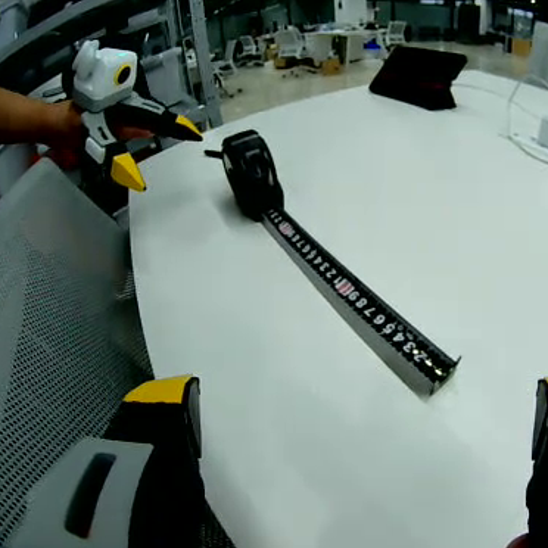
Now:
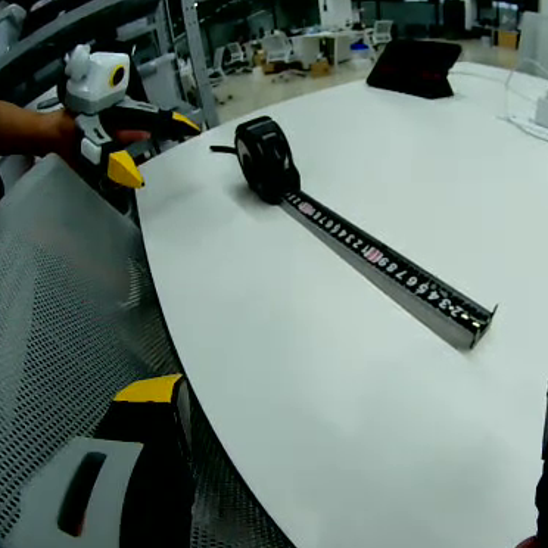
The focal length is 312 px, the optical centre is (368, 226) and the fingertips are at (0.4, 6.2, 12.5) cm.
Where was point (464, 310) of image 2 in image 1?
[428, 356]
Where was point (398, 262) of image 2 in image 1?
[368, 298]
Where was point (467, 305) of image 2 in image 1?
[432, 351]
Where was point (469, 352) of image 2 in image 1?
[429, 399]
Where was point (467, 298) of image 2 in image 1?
[432, 344]
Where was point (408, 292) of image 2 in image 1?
[374, 331]
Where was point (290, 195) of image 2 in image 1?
[273, 212]
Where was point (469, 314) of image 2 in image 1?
[432, 361]
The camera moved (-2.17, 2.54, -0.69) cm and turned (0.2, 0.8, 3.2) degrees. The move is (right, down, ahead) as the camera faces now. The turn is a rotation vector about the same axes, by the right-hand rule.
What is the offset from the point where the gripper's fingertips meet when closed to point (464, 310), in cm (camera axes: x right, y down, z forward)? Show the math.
Match in image 1: (428, 356)
Lens distortion: too large to triangulate
Depth by eye ≈ 18.8 cm
Right of the camera ≈ 6.2 cm
Down from the camera ≈ 5.3 cm
From the fingertips = (right, down, depth) - fingertips = (6.2, 5.3, 18.8) - (0.4, 6.2, 12.5) = (5.8, -0.9, 6.3) cm
Between the fingers? no
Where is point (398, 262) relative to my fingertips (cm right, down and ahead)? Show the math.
Match in image 1: (368, 298)
Lens distortion: small
Without the rotation = (368, 298) rotated by (-0.2, -0.8, -3.2) degrees = (368, 299)
Disparity in y = 299 - 262 = 37 px
Pixels from centre = 299 - 226 = 73 px
Depth = (focal length · move down - pixels from centre · move ahead) / disparity = (312 · 2.54 - 73 · (-0.69)) / 37 = (792.48 - (-50.37)) / 37 = 842.85 / 37 = 22.8 cm
Right of the camera = (x - centre x) · depth / focal length = (398 - 368) · 22.8 / 312 = 2.2 cm
Down from the camera = (y - centre y) · depth / focal length = (262 - 226) · 22.8 / 312 = 2.6 cm
From the fingertips = (right, down, depth) - fingertips = (2.2, 2.6, 22.8) - (0.4, 6.2, 12.5) = (1.8, -3.6, 10.3) cm
Between the fingers? no
